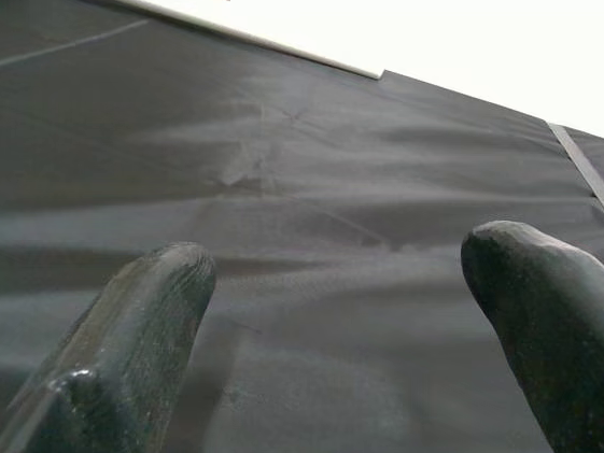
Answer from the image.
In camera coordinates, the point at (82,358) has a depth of 6 cm.
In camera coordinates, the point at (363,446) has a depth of 15 cm.
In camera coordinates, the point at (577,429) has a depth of 7 cm.
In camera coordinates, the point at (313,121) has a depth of 37 cm.
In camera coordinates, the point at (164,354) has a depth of 7 cm.
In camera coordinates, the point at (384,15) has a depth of 60 cm.
